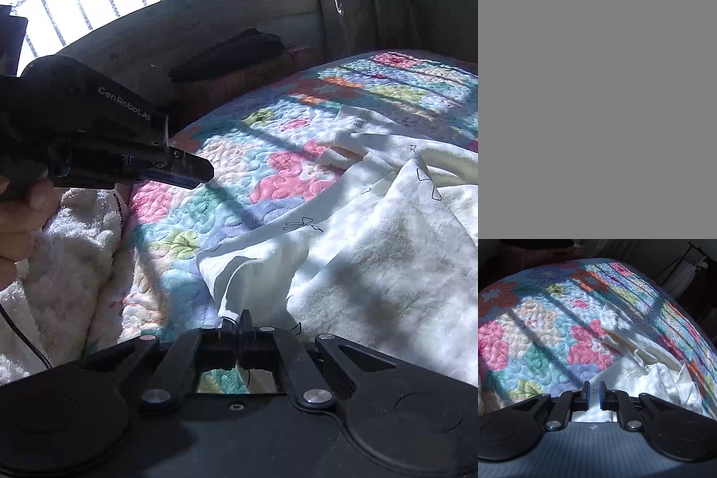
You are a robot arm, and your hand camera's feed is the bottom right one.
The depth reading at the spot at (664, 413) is 7cm.
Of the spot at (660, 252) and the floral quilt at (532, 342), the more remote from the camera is the spot at (660, 252).
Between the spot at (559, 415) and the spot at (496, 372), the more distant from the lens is the spot at (496, 372).
